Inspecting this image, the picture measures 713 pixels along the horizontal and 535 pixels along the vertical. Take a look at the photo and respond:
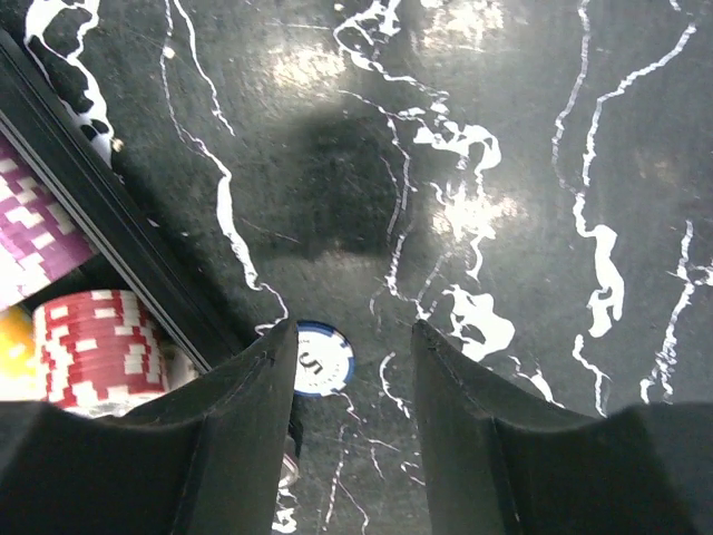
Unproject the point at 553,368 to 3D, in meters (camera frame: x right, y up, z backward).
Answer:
(0.090, -0.044, -0.200)

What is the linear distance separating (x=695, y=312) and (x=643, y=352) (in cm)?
2.7

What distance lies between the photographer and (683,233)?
16.8 centimetres

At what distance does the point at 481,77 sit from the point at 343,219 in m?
0.069

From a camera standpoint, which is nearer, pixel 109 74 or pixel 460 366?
pixel 460 366

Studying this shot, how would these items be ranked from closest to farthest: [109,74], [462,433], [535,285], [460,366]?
[462,433], [460,366], [109,74], [535,285]

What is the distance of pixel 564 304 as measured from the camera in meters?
0.184

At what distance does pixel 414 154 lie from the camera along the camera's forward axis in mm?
157

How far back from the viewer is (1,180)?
128mm

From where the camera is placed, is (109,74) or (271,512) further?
(109,74)

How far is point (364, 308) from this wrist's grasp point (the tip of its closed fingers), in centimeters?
3.9

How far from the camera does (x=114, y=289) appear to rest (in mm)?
158

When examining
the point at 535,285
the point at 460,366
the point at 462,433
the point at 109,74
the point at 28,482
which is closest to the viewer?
the point at 28,482

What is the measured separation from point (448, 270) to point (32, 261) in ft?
0.472

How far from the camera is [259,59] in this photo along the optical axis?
0.144m

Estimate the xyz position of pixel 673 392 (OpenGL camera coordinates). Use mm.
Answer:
(150, -57, -204)

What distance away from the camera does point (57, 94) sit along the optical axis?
5.90 inches

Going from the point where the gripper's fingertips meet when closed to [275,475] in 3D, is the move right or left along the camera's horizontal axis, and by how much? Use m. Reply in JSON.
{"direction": "left", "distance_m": 0.019}

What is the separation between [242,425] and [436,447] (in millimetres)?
47

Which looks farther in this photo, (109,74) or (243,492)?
(109,74)

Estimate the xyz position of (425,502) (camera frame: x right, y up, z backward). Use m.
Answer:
(0.039, -0.130, -0.246)

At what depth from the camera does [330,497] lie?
247 mm

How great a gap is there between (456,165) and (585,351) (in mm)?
106

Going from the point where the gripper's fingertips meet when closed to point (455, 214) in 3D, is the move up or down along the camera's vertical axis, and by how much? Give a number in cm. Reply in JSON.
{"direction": "up", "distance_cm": 4.2}

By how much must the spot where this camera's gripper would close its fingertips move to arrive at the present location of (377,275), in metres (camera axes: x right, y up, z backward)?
(0.010, 0.018, -0.031)

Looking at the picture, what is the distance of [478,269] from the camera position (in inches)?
6.99

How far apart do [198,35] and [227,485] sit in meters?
0.136
